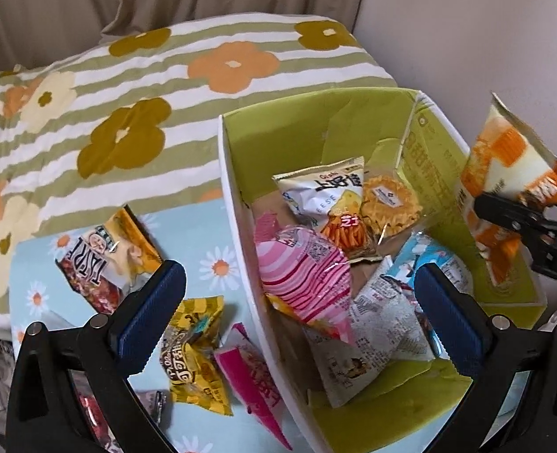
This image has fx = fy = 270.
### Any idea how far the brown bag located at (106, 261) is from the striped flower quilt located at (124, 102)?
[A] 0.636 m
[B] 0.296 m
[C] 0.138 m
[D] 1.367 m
A

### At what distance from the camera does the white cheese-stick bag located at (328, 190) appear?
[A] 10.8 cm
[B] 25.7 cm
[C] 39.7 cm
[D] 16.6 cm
B

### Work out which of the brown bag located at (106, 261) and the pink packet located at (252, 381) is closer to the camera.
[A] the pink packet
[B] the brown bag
A

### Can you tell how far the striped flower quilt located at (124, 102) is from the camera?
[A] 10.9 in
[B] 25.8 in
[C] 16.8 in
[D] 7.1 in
B

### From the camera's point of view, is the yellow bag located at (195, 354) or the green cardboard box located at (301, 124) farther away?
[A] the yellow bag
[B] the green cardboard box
B

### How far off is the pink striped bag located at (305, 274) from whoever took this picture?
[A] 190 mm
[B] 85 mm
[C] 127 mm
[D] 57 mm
A

